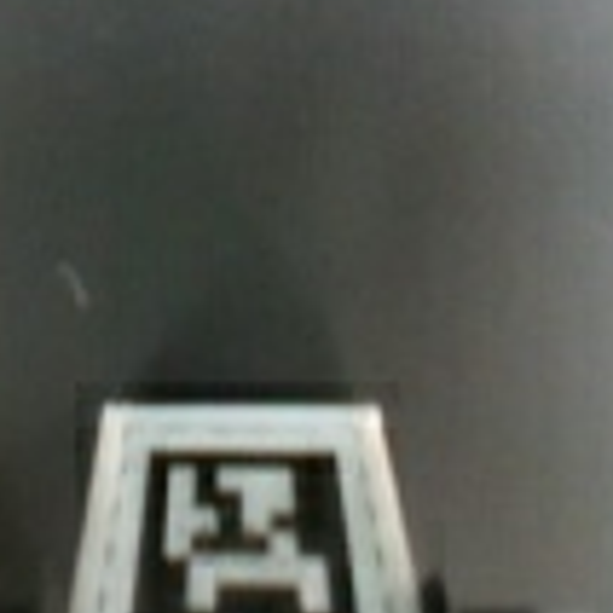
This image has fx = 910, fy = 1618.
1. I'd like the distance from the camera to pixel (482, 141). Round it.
10 centimeters
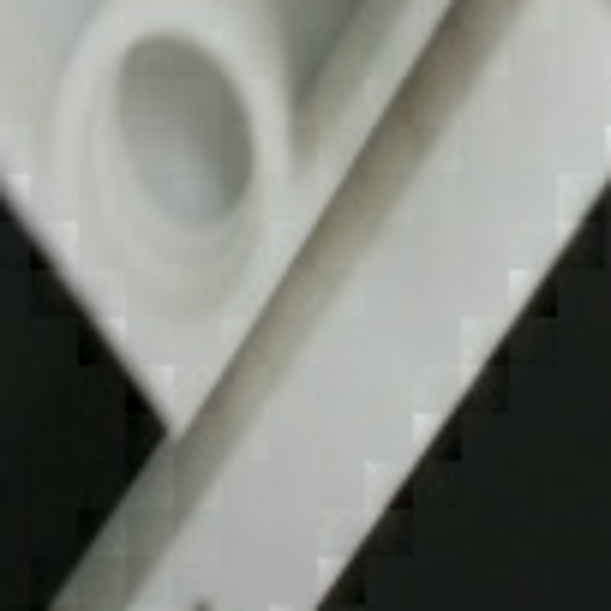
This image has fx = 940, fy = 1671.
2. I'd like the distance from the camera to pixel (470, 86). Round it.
13 centimeters
